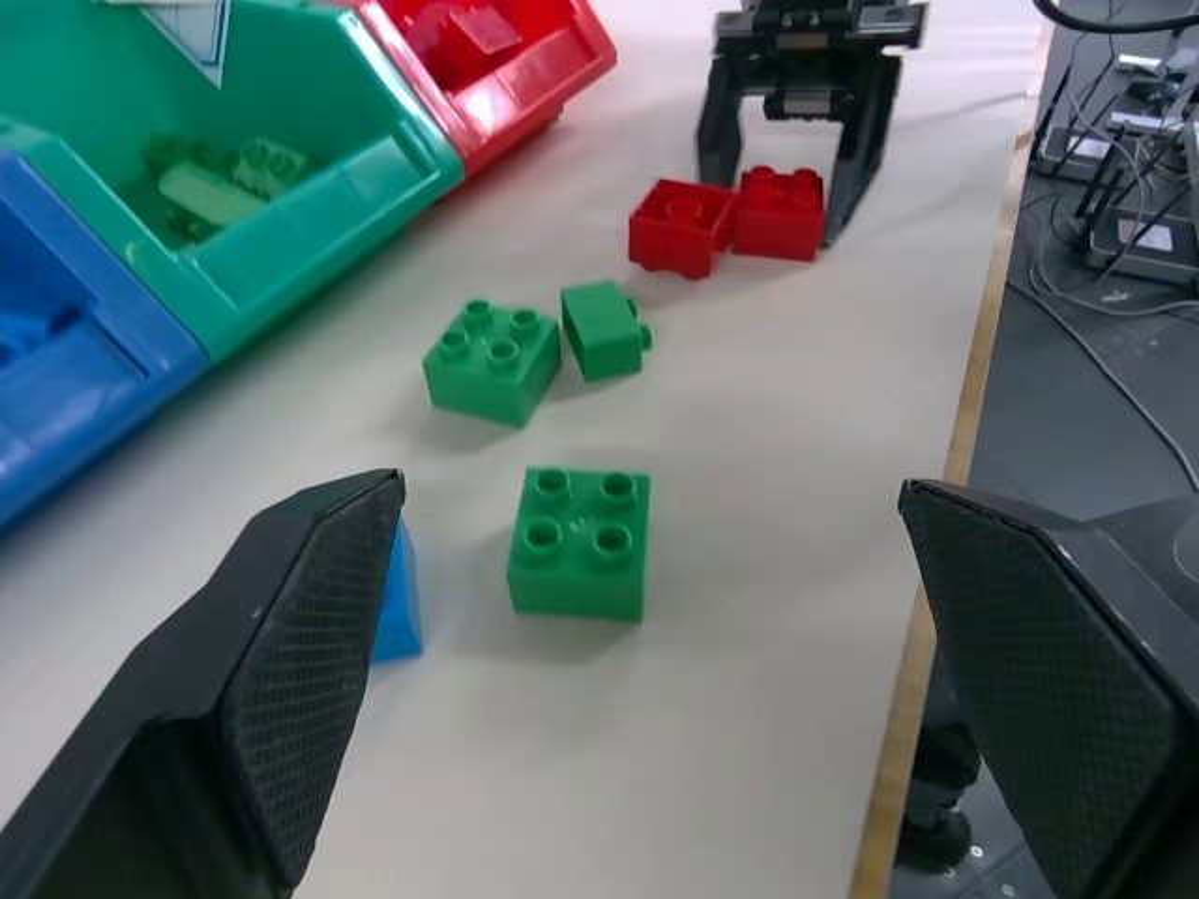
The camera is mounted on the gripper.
So how far is the red brick at pixel (778,210) from the green brick at pixel (579,542)?
Answer: 6.2 inches.
What's the red brick at pixel (778,210)'s width?
Answer: 1.2 inches.
Which has the larger depth value, the red brick at pixel (778,210) or the green brick at pixel (579,542)?
Answer: The red brick.
